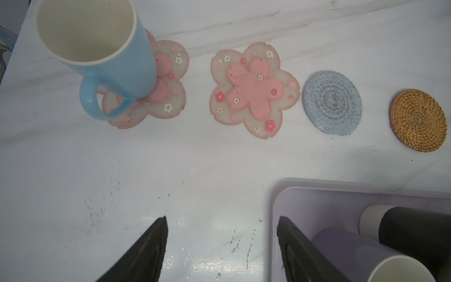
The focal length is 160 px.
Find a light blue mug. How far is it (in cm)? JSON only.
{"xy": [105, 61], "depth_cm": 13.4}
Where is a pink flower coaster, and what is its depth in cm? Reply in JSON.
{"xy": [171, 97], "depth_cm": 24.3}
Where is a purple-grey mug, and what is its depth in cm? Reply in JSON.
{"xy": [354, 249], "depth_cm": 17.8}
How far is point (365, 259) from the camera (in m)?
0.160
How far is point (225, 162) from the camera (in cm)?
23.7
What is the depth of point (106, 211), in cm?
21.1
